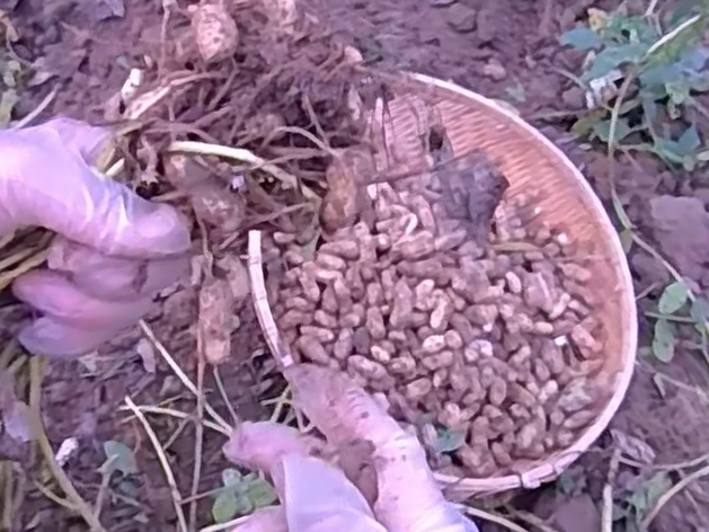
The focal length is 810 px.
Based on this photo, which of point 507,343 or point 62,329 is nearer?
point 62,329

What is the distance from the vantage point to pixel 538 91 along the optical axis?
39.95 inches

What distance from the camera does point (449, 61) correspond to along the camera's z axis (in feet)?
3.288

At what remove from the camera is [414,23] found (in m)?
1.030

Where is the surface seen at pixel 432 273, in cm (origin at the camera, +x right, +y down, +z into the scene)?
(6.8, 0.6, 70.5)

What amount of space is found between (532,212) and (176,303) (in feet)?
1.224

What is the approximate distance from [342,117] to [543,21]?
85.1 centimetres

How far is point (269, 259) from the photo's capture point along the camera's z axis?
2.371ft

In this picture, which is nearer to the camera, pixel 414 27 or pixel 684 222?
pixel 684 222

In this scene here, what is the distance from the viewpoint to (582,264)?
0.797m

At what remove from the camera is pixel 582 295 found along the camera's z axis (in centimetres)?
80.2

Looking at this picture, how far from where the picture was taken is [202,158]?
10.62 inches

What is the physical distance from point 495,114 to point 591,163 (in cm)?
16.8

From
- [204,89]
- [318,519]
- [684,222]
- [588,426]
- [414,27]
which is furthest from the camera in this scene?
[414,27]

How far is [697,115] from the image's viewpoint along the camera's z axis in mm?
930

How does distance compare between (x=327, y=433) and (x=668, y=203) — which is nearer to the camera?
(x=327, y=433)

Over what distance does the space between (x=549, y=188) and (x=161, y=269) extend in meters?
0.601

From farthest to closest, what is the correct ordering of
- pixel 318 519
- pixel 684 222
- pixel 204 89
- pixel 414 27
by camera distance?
1. pixel 414 27
2. pixel 684 222
3. pixel 204 89
4. pixel 318 519

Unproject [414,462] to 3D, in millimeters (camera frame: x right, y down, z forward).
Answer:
(20, 65, 269)

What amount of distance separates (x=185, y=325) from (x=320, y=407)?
0.485 metres

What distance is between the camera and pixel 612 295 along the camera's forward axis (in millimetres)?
795

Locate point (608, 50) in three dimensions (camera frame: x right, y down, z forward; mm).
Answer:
(306, -260, 983)

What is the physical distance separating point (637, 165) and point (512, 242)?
265mm
